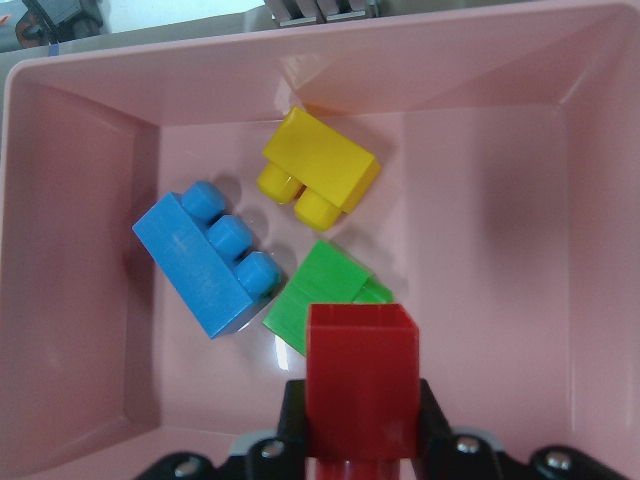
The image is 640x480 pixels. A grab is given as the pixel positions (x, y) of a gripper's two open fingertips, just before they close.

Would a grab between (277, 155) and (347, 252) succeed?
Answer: No

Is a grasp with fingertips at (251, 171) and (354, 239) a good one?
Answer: Yes

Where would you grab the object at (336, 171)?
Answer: [[259, 168], [389, 178]]

